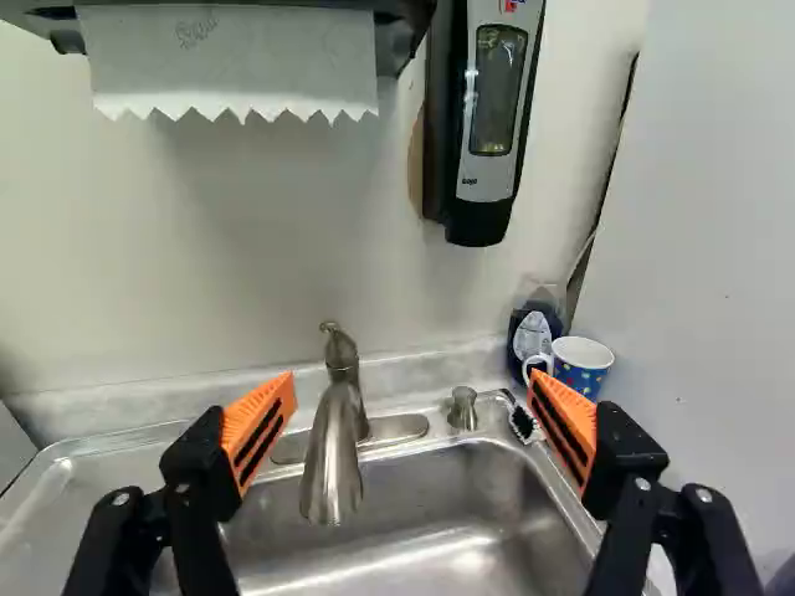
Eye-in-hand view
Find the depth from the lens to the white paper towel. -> 0.21 meters
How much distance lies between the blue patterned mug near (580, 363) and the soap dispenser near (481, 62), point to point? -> 0.43 meters
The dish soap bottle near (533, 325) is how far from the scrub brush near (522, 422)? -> 0.16 meters
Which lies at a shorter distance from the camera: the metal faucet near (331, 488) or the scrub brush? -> the metal faucet
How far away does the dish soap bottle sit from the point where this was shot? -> 0.52 meters
